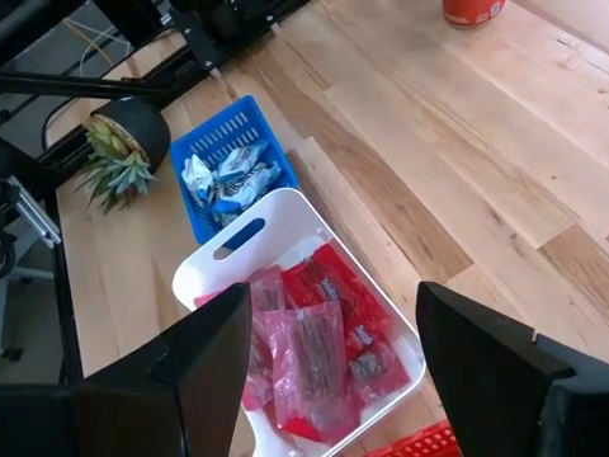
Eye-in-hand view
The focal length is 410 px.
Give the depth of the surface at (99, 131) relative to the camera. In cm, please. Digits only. 48.9
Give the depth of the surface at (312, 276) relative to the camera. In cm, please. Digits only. 38.4
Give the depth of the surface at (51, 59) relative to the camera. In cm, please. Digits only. 262.3
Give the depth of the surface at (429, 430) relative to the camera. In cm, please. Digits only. 26.4
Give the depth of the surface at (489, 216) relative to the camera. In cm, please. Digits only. 36.3
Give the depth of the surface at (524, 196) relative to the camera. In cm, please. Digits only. 35.9
